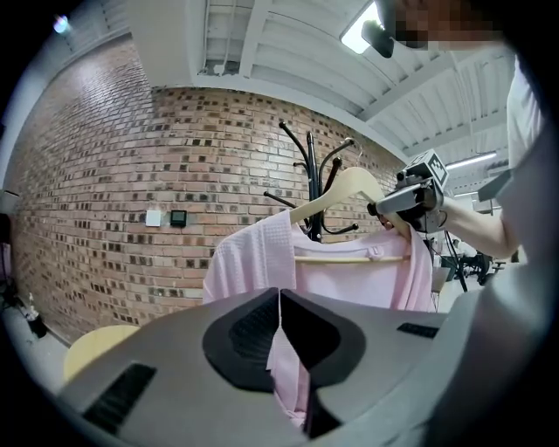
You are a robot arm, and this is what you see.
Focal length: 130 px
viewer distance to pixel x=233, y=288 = 165mm
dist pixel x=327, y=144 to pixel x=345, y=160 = 234mm
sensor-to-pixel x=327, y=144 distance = 1090mm
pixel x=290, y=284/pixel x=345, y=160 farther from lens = pixel x=345, y=160
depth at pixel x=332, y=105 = 1202mm
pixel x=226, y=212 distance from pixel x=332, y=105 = 1679mm
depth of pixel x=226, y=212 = 769mm
